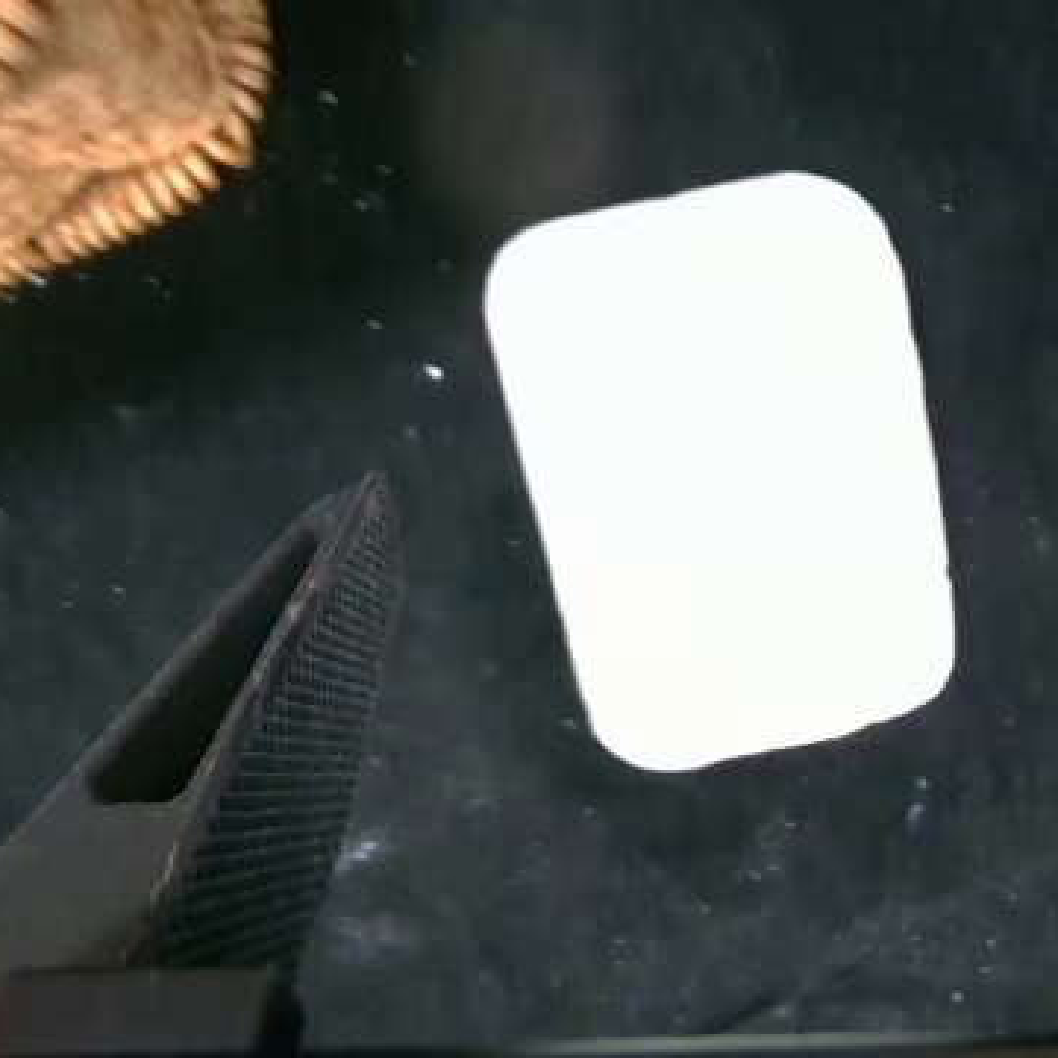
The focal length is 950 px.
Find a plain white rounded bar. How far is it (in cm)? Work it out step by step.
Location: (721, 468)
Endpoints: (673, 197), (790, 749)
Apparent size = sqrt((790 - 673)**2 + (749 - 197)**2) = 564 px
True size ~ 8.6 cm
Depth = focal length * true size / apparent size = 950 * 8.6 / 564 = 14.5 cm
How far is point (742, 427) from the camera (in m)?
0.138
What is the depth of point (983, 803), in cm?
17.7
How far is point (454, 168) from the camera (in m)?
0.143
